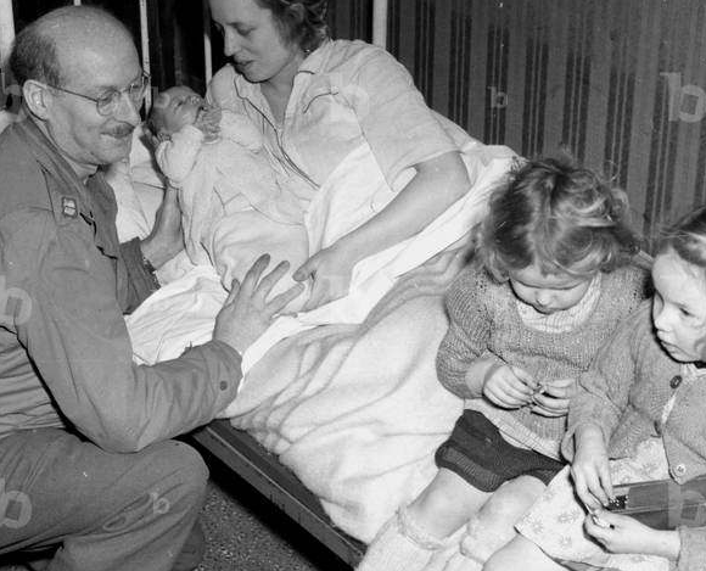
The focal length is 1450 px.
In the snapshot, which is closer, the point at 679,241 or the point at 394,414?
the point at 679,241

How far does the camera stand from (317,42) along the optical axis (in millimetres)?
2745

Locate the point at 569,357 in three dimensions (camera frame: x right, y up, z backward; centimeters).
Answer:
(31, -10, -211)

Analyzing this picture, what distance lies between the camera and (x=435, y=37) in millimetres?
3542

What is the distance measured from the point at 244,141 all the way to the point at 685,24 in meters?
0.94

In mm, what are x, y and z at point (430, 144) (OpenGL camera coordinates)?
(138, 253, -2620)

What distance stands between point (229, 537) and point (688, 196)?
3.92ft

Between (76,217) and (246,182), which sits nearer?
(76,217)

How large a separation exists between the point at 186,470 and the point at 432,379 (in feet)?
1.38

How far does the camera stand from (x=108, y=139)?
2236 mm

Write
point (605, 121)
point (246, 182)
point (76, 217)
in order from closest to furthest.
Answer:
point (76, 217) → point (246, 182) → point (605, 121)

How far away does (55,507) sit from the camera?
2.25 metres

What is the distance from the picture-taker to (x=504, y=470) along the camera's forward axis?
2112 millimetres

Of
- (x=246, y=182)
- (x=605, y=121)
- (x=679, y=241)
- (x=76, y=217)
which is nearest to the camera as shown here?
(x=679, y=241)

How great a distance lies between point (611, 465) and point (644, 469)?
5 centimetres

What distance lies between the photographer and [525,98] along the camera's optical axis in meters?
3.37

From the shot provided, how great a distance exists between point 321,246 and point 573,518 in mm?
863

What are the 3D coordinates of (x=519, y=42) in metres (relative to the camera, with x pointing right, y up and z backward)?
(0.38, 0.55, -3.33)

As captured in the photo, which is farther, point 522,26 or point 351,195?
point 522,26

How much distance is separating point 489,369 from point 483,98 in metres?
1.46

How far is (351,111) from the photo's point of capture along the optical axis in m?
2.69

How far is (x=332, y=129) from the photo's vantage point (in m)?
2.69

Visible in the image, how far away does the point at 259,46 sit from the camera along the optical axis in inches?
105
